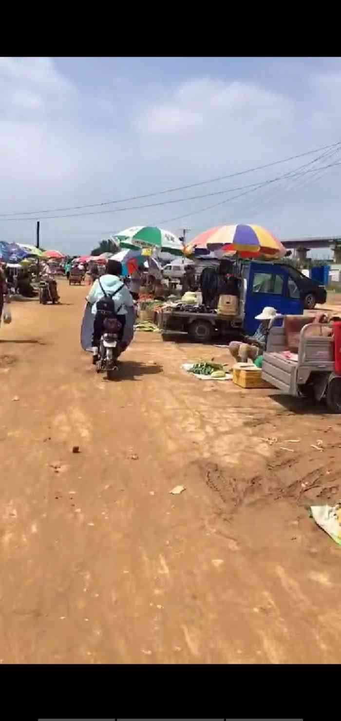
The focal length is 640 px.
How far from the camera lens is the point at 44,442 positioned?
6352 mm

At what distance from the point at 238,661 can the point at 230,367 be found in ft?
27.6

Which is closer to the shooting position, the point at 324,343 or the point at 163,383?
the point at 324,343

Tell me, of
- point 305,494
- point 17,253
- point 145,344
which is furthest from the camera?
point 17,253

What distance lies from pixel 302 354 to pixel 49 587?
16.3 ft

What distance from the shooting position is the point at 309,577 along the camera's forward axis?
3.84 metres

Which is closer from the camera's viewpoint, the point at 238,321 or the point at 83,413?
the point at 83,413

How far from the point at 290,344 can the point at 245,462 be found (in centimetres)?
363

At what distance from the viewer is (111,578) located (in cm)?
376

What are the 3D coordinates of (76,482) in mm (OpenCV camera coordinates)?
(-776, 1006, 5305)

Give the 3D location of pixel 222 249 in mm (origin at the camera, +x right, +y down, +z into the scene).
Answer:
(1386, -2947, 16969)

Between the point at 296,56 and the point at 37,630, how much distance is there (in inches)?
117

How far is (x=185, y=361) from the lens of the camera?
11961mm

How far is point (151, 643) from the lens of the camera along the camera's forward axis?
10.3 ft

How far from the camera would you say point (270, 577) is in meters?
3.81

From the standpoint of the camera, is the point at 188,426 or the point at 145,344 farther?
the point at 145,344

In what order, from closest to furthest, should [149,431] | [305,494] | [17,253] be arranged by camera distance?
[305,494], [149,431], [17,253]

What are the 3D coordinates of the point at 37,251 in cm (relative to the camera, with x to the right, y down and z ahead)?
(-774, -635, 3738)

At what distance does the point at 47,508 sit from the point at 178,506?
978 millimetres

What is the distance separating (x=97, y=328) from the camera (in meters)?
9.98

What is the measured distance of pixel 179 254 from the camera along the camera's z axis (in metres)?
21.9

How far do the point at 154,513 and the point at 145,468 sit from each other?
0.97 meters

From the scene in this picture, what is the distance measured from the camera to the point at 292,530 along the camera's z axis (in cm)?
452
